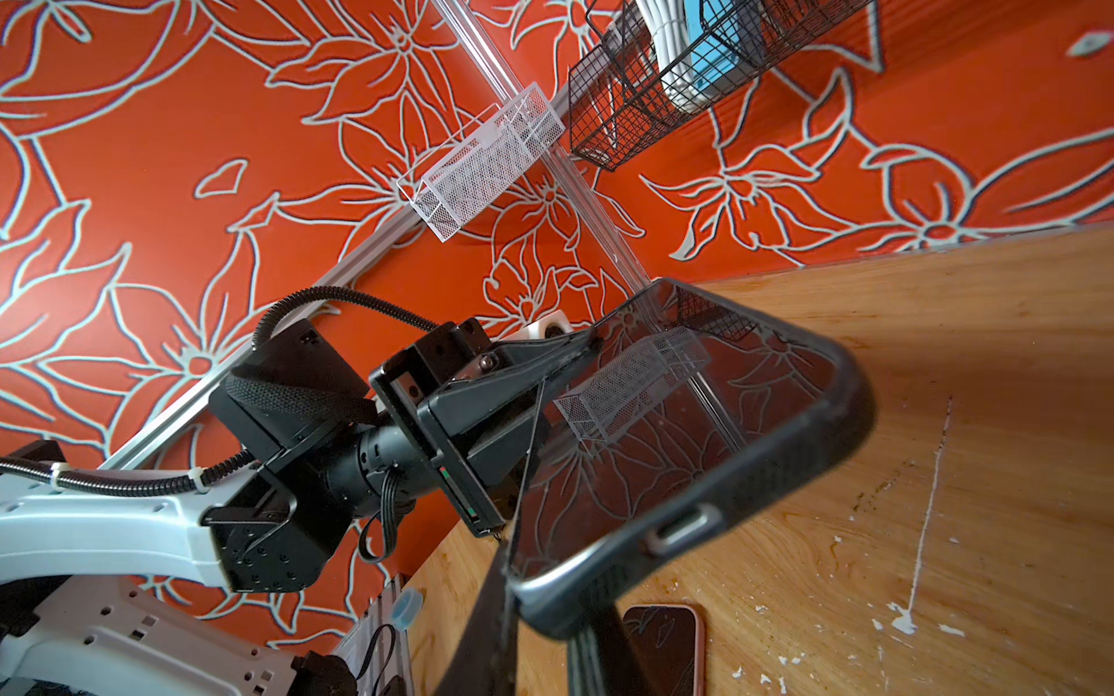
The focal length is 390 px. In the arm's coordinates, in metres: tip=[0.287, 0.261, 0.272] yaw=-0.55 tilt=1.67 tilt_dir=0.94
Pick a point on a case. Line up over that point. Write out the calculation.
Case: pixel (803, 471)
Where the gripper would land: below the picture
Offset right in the picture ≈ 0.057 m
Offset up in the picture ≈ -0.025 m (measured parallel to the ground, though from here the point appears above the landing spot)
Picture right, in the arm's axes = (cos(yaw), sin(yaw)) = (cos(-0.55), sin(-0.55)) = (0.853, -0.523)
Picture up, in the arm's axes = (-sin(yaw), cos(yaw)) = (0.523, 0.853)
Move = offset right × picture right + offset up × picture up = 0.057 × (0.853, -0.523) + (-0.025) × (0.523, 0.853) = (0.036, -0.051) m
New position = tip + move = (0.287, 0.261) + (0.036, -0.051) = (0.323, 0.210) m
Length of the move = √(0.036² + (-0.051)²) = 0.062 m
Already lined up (within 0.02 m)? 0.062 ≥ 0.02, so no
